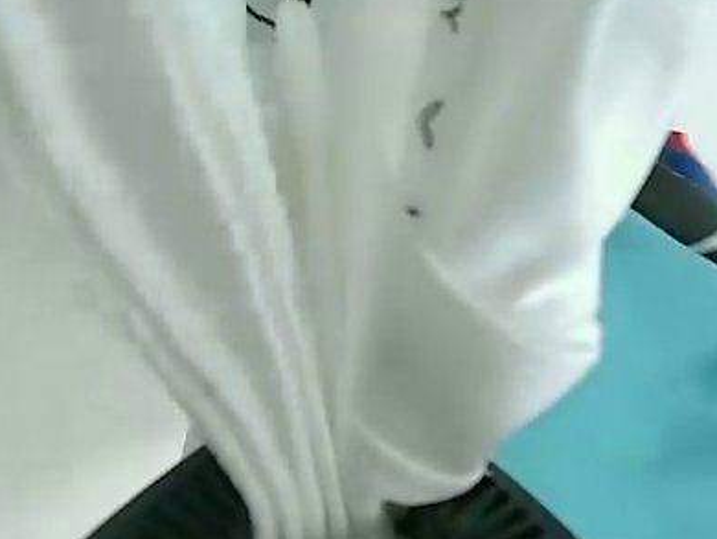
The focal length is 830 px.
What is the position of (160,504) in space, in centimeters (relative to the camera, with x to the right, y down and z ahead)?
(-2.5, 3.0, 10.5)

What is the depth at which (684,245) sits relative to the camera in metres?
0.25

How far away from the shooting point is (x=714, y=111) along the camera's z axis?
0.996 ft

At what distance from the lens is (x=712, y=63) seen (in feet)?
0.99

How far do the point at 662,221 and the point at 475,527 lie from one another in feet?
0.58

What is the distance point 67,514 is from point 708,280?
20.9cm

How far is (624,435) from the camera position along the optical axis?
0.23 metres

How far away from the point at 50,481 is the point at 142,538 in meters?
0.18

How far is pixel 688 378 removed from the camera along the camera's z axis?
9.33 inches

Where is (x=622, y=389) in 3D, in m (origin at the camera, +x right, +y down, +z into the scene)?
(0.076, 0.034, 0.234)

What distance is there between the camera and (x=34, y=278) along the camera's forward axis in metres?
0.26

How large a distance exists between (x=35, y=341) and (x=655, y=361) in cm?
18.6

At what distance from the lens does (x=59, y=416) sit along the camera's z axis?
260 millimetres

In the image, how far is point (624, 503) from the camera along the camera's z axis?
233 mm

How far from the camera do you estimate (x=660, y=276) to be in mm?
238

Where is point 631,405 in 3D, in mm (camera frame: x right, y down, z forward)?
(78, 39, 235)
